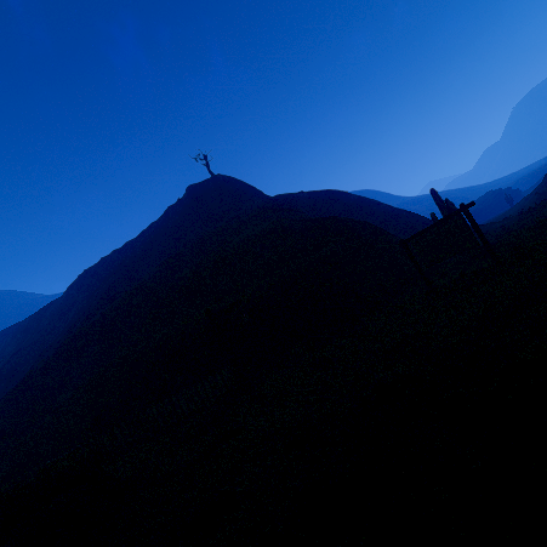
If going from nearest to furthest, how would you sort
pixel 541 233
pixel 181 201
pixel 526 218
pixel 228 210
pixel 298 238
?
1. pixel 541 233
2. pixel 298 238
3. pixel 526 218
4. pixel 228 210
5. pixel 181 201

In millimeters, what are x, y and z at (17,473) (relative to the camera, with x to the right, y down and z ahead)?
(-11350, 8855, 16871)

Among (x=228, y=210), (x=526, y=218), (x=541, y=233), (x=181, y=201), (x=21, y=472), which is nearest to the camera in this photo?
(x=541, y=233)

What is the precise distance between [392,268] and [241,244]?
854 cm

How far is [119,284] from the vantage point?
38459 millimetres

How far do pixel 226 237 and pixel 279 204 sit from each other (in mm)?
6994

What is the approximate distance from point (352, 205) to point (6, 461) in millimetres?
34564

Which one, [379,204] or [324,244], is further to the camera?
[379,204]

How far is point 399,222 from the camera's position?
1473 inches

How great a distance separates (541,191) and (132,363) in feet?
147

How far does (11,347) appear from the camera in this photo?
55.5m

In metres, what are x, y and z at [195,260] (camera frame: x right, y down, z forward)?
(-5.84, -1.03, 28.90)

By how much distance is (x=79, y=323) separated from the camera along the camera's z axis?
35.3 metres

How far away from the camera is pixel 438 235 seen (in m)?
13.4

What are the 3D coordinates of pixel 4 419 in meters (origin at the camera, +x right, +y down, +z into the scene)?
(-17.83, 9.61, 25.11)

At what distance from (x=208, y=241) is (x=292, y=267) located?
14.3 m

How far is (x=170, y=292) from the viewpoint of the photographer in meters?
24.2

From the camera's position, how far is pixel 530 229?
1653 centimetres

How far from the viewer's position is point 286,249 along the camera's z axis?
21.6m

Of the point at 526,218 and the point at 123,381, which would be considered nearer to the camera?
the point at 123,381

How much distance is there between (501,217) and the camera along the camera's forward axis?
169 feet

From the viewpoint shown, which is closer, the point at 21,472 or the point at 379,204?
the point at 21,472

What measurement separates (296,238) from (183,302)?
770 cm
